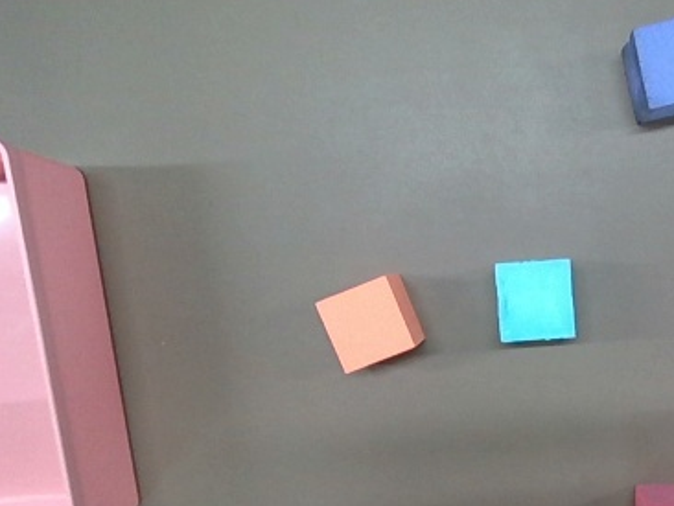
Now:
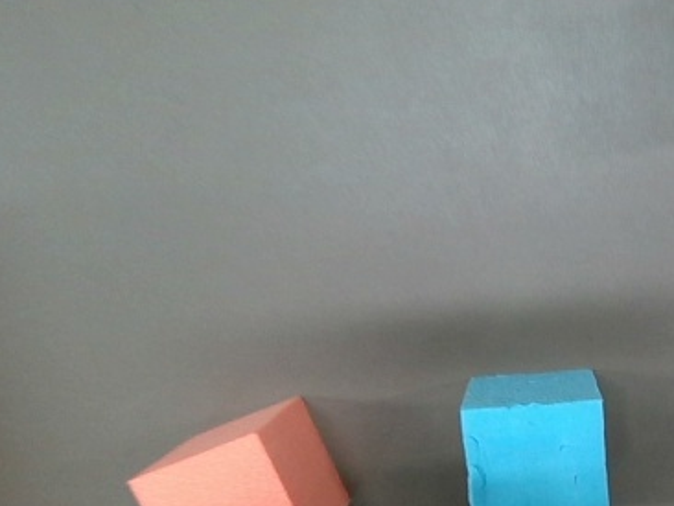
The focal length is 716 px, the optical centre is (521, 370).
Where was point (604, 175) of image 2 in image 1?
[573, 147]
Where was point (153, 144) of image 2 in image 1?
[325, 129]
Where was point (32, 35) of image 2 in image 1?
[265, 71]
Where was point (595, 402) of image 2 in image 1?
[566, 260]
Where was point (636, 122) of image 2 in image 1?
[590, 118]
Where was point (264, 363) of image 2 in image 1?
[379, 253]
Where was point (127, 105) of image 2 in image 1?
[313, 108]
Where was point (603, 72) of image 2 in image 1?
[572, 91]
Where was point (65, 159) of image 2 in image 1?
[276, 136]
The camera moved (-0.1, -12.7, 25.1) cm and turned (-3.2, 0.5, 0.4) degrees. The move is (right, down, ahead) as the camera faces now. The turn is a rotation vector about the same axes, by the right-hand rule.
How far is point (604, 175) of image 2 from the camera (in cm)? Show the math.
In image 1: (573, 147)
Lens distortion: small
Corrected for the turn = (573, 147) rotated by (3.2, -0.5, -0.4) degrees = (566, 102)
Parallax in y = 102 - 175 = -73 px
Pixels from centre = 102 - 370 = -268 px
Depth = (focal length * move down - pixels from centre * move ahead) / parallax = (716 * (-12.7) - (-268) * 25.1) / (-73) = (-9093.2 - (-6726.8)) / (-73) = -2366.4 / (-73) = 32.4 cm
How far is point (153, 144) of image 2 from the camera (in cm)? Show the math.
In image 1: (325, 129)
Lens distortion: small
Corrected for the turn = (325, 129) rotated by (3.2, -0.5, -0.4) degrees = (312, 84)
Parallax in x = 312 - 153 = 159 px
Pixels from centre = 312 - 521 = -209 px
Depth = (focal length * move right - pixels from centre * move ahead) / parallax = (716 * (-0.1) - (-209) * 25.1) / 159 = (-71.6 - (-5245.9)) / 159 = 5174.3 / 159 = 32.5 cm
